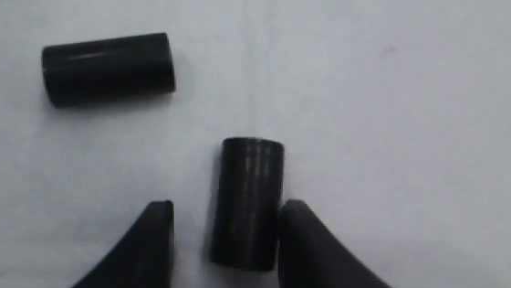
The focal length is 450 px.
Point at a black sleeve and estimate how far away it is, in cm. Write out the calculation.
Pixel: (245, 202)
Endpoints: (239, 269), (251, 137)
Apparent span = √((251 - 239)² + (269 - 137)²) = 133 px
Physical span ≈ 3.5 cm
Depth = focal length × physical span / apparent span = 450 × 3.5 / 133 = 11.8 cm
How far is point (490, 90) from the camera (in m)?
0.15
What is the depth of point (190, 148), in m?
0.14
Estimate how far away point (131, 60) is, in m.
0.12
